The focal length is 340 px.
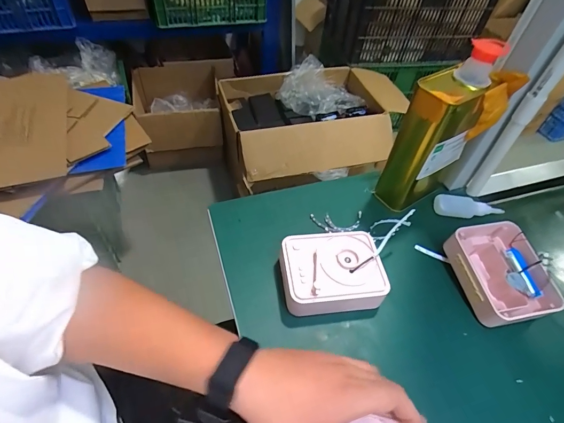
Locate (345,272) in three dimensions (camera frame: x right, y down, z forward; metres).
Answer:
(0.080, 0.077, 0.423)

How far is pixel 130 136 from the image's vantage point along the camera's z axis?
1005mm

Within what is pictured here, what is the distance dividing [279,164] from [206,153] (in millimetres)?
465

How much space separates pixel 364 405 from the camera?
284mm

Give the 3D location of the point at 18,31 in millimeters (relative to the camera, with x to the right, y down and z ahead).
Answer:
(-916, -625, 1166)

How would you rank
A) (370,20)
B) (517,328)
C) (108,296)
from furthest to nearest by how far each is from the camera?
(370,20) > (517,328) > (108,296)

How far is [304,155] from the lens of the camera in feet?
4.129

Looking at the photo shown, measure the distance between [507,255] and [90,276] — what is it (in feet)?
1.728

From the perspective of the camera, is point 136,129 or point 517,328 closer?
point 517,328

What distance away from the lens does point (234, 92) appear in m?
1.449

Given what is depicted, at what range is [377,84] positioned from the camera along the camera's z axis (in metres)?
1.615

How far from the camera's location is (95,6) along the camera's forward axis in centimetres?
126.0

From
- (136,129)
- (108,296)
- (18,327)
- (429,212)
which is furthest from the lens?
(136,129)

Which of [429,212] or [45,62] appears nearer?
[429,212]

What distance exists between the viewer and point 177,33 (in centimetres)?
138.5

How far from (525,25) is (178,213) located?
5.097 feet

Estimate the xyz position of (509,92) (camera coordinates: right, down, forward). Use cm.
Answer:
(29.2, -15.2, 43.0)

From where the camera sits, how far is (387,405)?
0.955 ft

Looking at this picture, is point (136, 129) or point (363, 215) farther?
point (136, 129)

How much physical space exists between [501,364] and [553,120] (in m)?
2.049

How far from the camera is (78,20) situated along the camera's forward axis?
124.1 cm

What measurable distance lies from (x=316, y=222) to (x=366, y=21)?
118.5cm

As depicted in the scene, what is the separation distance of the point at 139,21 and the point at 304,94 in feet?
2.273
